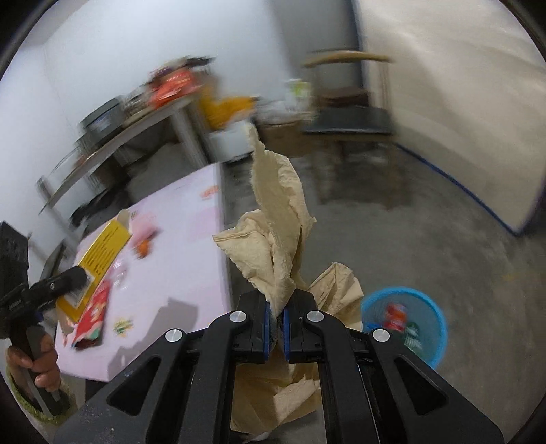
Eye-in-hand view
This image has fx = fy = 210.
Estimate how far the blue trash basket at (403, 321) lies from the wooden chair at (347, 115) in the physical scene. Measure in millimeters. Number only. 839
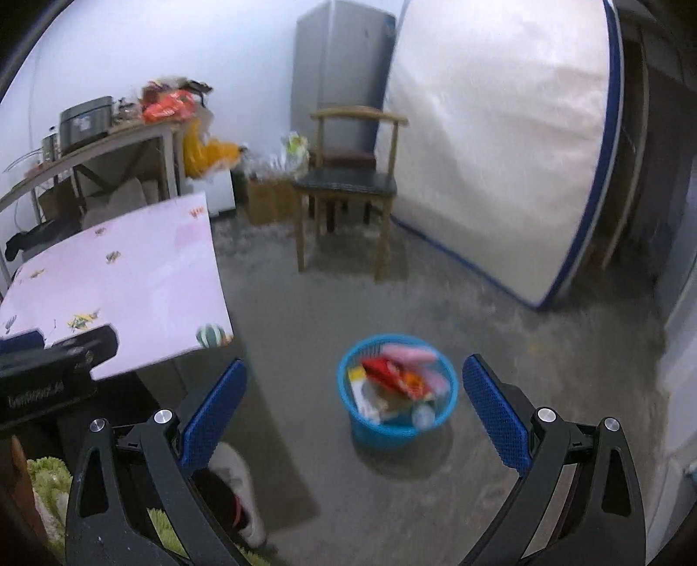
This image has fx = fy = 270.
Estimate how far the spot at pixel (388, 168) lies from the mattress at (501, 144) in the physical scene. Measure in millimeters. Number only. 567
